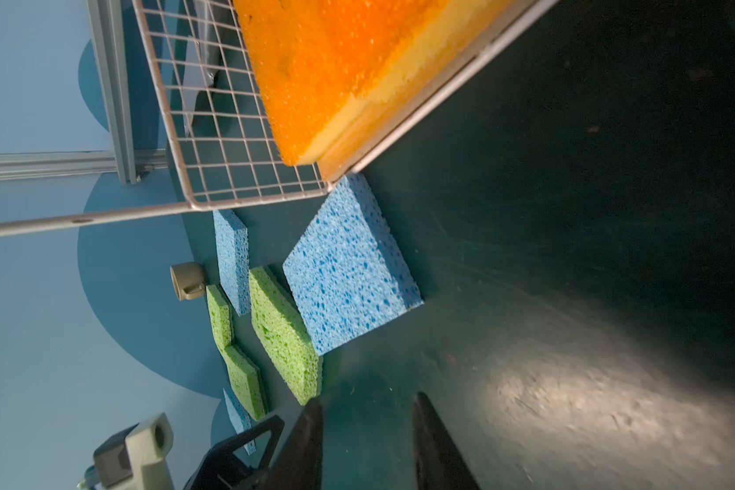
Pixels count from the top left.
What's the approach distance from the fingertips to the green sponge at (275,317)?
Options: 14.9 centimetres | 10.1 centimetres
14.9 centimetres
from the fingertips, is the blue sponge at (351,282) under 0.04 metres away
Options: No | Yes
No
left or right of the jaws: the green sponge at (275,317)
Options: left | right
left
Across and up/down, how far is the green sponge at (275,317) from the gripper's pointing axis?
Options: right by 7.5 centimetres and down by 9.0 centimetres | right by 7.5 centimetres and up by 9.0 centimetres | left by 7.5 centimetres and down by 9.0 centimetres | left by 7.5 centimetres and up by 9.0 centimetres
left by 7.5 centimetres and down by 9.0 centimetres
